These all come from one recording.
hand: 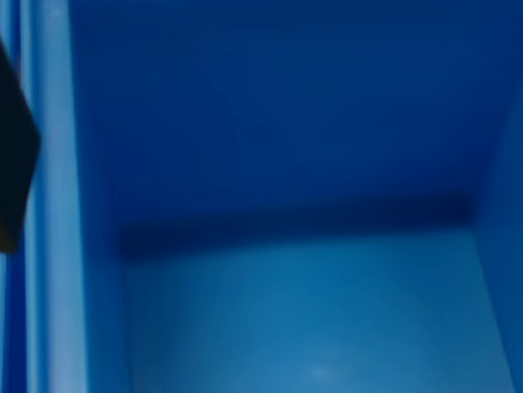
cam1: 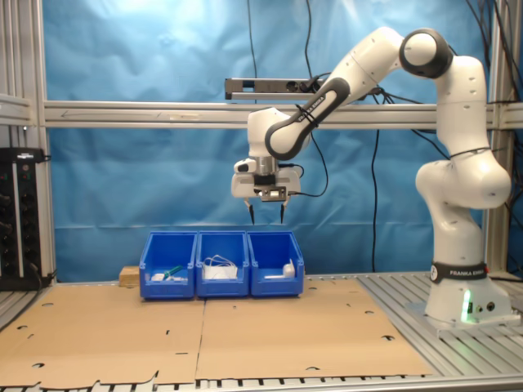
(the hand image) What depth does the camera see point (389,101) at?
Approximately 294 mm.
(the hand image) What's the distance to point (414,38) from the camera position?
Maybe 270 mm.
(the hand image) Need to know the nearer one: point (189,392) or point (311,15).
I'd say point (311,15).
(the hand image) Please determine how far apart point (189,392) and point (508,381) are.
approx 108 mm
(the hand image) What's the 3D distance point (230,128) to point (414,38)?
roughly 64 mm
